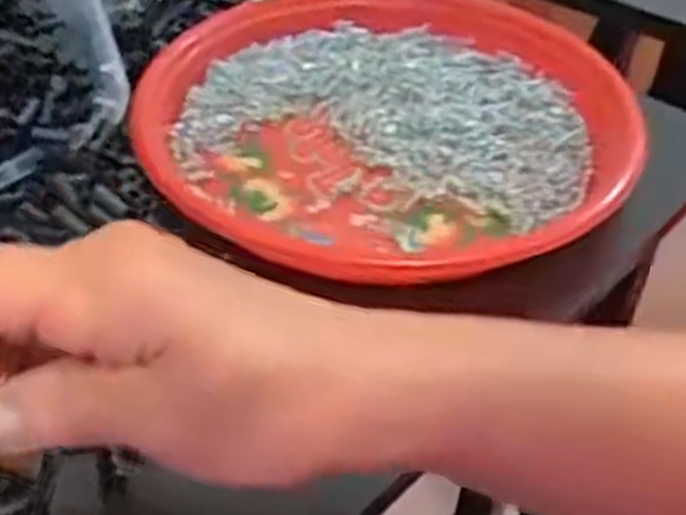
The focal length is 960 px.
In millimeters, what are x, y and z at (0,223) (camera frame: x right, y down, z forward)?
(-149, -15, 406)

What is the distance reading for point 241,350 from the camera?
0.782ft

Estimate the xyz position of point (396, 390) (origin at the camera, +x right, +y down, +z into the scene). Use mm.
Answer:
(14, 35, 257)

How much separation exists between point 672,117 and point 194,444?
1.201ft

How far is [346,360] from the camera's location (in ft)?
0.824

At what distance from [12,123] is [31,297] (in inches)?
8.40

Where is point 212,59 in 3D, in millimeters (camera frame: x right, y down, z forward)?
(-72, -109, 531)

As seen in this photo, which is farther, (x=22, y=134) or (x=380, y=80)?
(x=380, y=80)

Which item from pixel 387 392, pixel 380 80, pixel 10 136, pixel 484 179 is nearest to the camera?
pixel 387 392

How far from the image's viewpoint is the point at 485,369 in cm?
27.1

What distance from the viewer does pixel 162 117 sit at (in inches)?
19.17

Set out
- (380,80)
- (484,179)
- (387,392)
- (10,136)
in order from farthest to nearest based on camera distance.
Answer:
(380,80) → (484,179) → (10,136) → (387,392)

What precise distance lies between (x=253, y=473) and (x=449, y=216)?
0.757ft

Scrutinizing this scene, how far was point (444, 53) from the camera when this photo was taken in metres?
0.547

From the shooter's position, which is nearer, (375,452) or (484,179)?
(375,452)

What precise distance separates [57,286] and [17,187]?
0.666ft

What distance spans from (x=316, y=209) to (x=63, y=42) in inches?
5.66

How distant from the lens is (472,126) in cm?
49.8

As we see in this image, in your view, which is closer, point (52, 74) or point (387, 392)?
point (387, 392)

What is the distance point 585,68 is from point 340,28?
0.136 meters

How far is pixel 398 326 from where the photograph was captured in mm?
274

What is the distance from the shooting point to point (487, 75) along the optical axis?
53.9 centimetres

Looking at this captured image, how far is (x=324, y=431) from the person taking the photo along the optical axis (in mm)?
251
